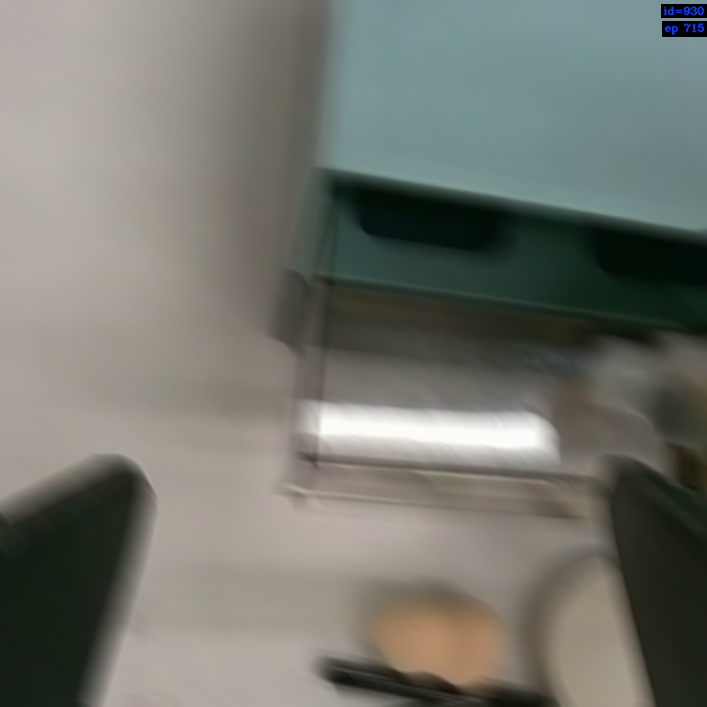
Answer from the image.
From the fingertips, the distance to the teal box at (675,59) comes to 23.5 cm.
